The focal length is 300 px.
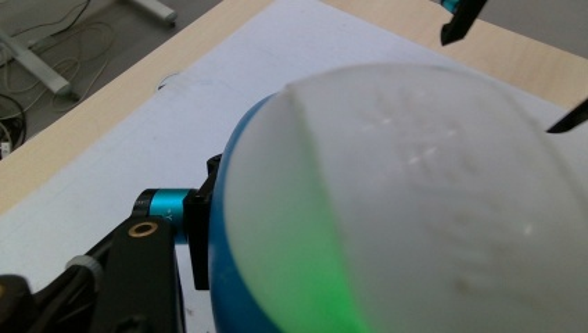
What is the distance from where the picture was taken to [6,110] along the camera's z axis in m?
1.258

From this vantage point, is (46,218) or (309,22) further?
(309,22)

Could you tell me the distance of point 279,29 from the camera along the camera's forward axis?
41.1cm

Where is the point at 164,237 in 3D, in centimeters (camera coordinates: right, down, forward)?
(-3.2, 1.8, 7.5)

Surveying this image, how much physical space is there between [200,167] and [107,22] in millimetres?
1657

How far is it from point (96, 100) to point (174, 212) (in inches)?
15.74

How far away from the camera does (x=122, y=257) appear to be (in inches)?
2.63

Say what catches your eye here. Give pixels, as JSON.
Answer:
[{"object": "frosted cap", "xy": [430, 208]}]

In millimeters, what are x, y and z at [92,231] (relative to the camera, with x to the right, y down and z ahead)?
(-194, 62, 287)

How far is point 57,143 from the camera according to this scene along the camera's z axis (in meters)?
0.365

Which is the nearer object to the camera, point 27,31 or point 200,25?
point 200,25

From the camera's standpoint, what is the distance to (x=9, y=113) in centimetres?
125.1

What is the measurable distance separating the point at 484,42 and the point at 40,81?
1633 mm

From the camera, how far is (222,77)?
14.79 inches

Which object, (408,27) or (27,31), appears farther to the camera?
(27,31)

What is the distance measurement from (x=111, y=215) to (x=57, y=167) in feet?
0.383

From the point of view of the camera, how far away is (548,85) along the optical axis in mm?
350

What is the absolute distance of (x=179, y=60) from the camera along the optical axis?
0.417 m
